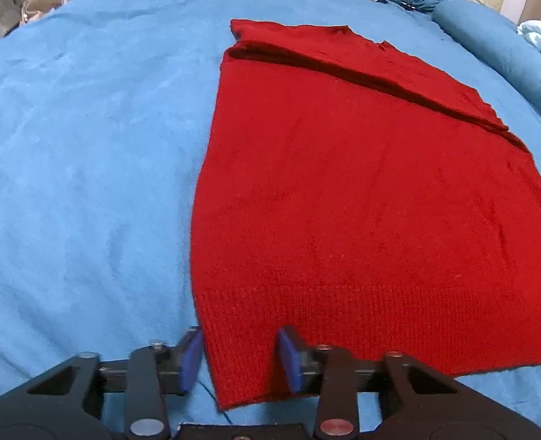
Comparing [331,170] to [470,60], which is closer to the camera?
[331,170]

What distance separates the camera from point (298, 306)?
5.93 inches

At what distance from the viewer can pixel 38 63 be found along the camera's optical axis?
0.898 ft

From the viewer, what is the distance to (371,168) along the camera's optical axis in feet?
0.77

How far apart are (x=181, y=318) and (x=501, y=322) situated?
199 millimetres

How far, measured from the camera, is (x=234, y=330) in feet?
0.46

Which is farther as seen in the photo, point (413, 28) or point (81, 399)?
point (413, 28)

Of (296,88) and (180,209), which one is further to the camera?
(296,88)

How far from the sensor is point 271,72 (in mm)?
312

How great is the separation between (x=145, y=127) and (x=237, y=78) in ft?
0.37

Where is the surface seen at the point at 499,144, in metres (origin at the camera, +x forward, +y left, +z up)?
(0.357, -0.323, 0.118)

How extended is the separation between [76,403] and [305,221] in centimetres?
15.1

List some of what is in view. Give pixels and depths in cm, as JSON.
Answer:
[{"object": "blue bedspread", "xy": [52, 178], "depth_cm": 17.2}, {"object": "red knit sweater", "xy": [367, 204], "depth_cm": 20.7}]

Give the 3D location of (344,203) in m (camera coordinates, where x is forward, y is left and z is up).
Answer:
(0.202, -0.048, 0.011)

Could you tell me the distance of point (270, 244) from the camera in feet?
0.56

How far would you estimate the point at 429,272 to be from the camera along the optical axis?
0.18 meters

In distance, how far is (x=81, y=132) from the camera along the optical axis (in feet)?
0.67

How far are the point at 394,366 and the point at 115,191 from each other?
0.17 m
